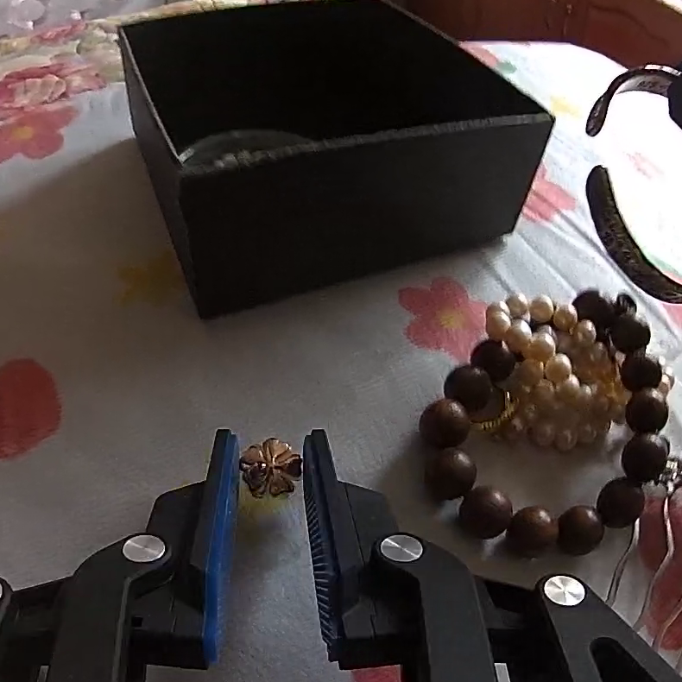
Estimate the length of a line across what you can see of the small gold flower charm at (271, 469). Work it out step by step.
True size ~ 1.5 cm
Edge pixels: (267, 439), (275, 497)
Size in the image = sqrt((275 - 267)**2 + (497 - 439)**2) = 59 px
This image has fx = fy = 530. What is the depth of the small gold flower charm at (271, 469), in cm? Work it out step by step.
Depth = focal length * true size / size in the image = 530 * 1.5 / 59 = 13.5 cm
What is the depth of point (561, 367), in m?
0.13
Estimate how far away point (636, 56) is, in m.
0.99
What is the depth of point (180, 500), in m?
0.09
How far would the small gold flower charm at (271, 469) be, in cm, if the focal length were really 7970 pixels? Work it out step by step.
Depth = focal length * true size / size in the image = 7970 * 1.5 / 59 = 202.6 cm
